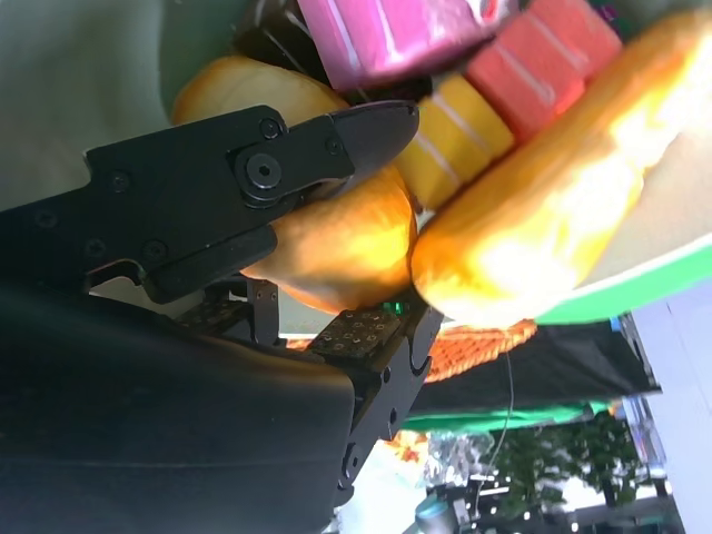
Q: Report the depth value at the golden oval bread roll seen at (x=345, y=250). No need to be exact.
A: 10 centimetres
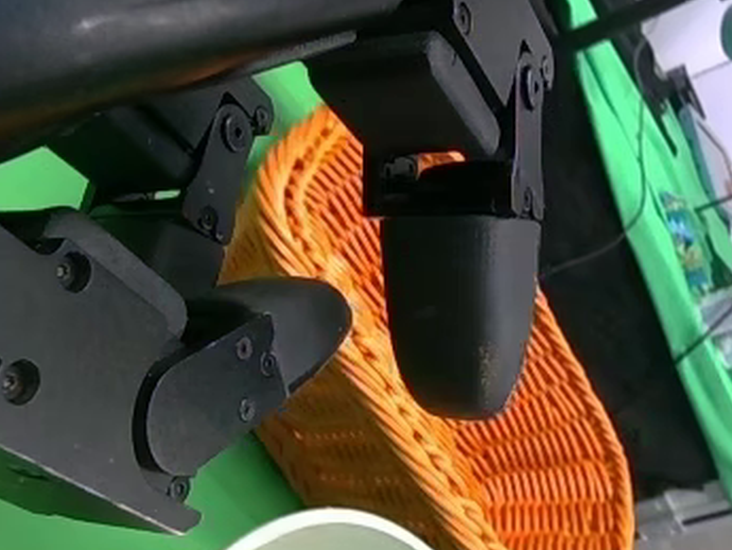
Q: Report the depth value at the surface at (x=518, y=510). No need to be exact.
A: 48 centimetres
